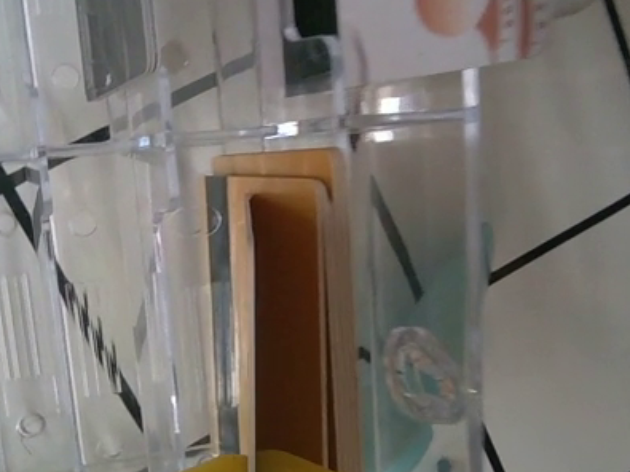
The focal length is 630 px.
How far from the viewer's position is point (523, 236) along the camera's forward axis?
0.736ft

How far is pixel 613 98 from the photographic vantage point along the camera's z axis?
0.23 meters

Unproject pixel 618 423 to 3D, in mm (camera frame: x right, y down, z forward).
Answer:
(112, 70, 246)

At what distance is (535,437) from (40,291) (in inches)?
7.06

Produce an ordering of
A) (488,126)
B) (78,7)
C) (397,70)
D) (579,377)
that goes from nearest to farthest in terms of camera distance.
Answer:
1. (397,70)
2. (78,7)
3. (488,126)
4. (579,377)

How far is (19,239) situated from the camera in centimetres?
17.3

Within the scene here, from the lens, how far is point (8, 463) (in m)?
0.18

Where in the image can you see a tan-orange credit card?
(284, 329)

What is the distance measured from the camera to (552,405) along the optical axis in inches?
9.31

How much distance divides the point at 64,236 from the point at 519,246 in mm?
150

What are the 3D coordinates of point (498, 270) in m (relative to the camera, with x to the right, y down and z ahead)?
(0.062, 0.012, 0.223)

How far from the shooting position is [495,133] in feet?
0.71

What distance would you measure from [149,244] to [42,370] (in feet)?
0.16

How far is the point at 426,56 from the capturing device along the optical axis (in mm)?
97

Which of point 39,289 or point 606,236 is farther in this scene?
point 606,236

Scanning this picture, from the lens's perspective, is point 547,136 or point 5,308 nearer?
point 5,308

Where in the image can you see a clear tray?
(31, 313)

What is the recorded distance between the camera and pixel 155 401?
0.19 meters

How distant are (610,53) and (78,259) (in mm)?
187
